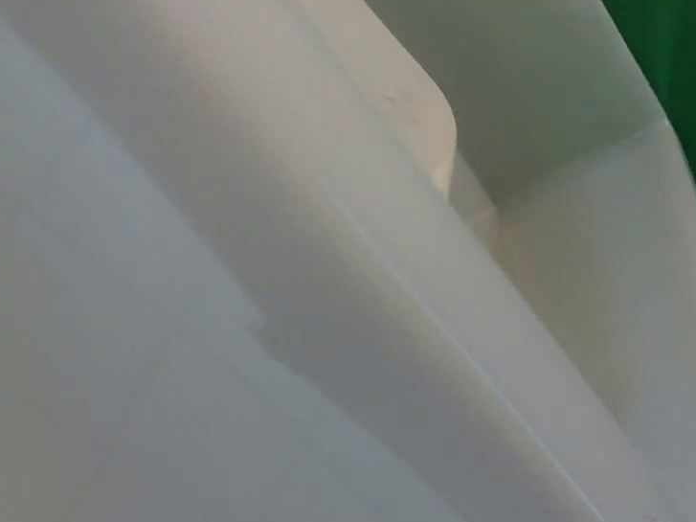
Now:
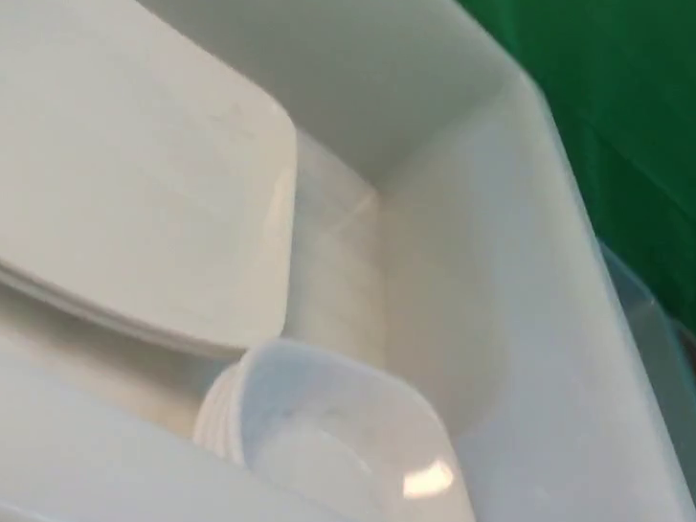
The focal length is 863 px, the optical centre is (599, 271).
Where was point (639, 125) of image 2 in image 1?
out of view
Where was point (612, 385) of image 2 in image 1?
out of view
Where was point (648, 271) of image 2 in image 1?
out of view
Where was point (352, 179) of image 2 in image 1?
[477, 188]
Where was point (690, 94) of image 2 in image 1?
out of view
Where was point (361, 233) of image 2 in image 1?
[481, 240]
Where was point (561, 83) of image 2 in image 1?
out of view
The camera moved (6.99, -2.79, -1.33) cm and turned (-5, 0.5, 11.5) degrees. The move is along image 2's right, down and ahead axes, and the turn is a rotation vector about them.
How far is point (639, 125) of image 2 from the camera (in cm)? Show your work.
Match in image 1: out of view, so can't triangulate
Depth: about 68.3 cm
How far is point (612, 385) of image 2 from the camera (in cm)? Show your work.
Match in image 1: out of view, so can't triangulate
Depth: about 38.9 cm
